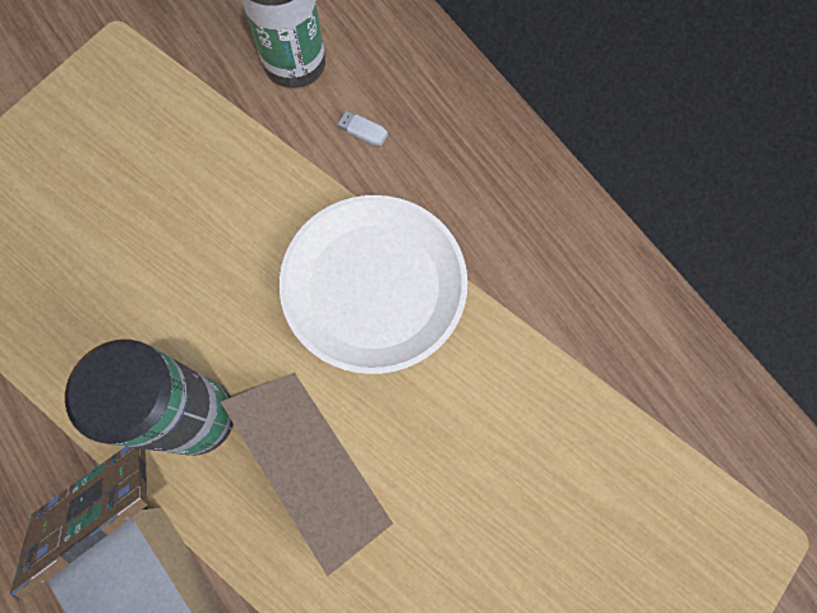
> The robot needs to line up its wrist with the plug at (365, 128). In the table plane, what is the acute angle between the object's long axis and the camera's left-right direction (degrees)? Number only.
27
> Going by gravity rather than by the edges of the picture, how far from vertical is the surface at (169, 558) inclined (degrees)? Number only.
0
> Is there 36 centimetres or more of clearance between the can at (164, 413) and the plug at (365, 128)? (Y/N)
N.
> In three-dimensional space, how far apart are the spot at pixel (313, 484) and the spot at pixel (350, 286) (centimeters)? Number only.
15
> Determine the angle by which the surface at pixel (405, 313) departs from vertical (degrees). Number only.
90
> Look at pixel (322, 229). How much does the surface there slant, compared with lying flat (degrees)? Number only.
36
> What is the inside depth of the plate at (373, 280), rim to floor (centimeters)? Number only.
1
